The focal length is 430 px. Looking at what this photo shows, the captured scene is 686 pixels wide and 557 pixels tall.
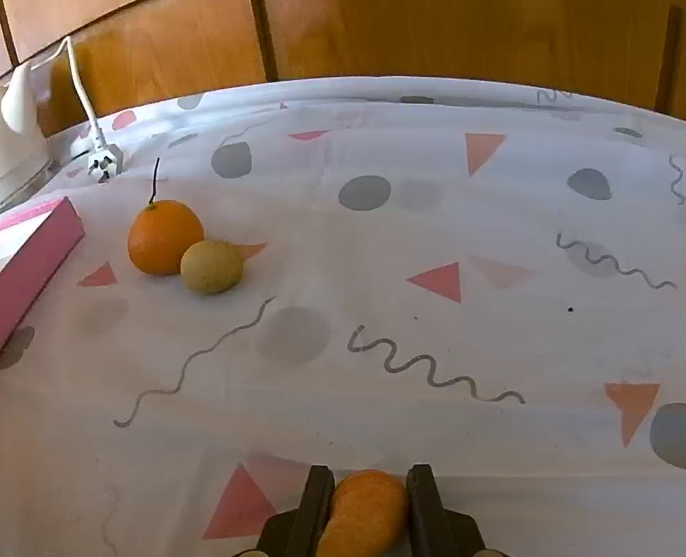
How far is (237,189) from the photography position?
26.9 centimetres

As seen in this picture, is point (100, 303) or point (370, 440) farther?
point (100, 303)

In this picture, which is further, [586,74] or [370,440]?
[586,74]

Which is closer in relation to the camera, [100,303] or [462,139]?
[100,303]

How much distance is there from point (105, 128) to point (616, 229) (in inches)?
19.29

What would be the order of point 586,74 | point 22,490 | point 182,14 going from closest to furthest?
point 22,490 < point 586,74 < point 182,14

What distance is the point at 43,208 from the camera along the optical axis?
247 mm

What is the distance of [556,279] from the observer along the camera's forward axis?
0.177m

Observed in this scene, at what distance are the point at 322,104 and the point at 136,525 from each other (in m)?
0.338

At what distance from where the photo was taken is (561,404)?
0.417 ft

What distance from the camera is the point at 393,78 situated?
14.24 inches

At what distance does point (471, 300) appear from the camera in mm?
171

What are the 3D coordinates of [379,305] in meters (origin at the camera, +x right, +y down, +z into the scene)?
(0.015, 0.011, 0.174)

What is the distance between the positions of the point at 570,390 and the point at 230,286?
147mm

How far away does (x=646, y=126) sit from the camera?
0.301 m

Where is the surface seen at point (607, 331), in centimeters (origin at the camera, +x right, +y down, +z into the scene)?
(10.6, 1.7, 15.0)

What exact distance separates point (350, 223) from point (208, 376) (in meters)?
0.111

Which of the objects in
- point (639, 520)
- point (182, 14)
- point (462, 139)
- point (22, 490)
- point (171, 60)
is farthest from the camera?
point (171, 60)

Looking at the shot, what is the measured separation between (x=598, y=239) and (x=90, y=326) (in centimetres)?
25.9

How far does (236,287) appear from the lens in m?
0.194

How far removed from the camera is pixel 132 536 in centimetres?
10.3

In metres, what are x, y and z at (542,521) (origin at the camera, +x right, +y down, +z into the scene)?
(0.056, 0.066, 0.097)

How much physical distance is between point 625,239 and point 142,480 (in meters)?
0.247
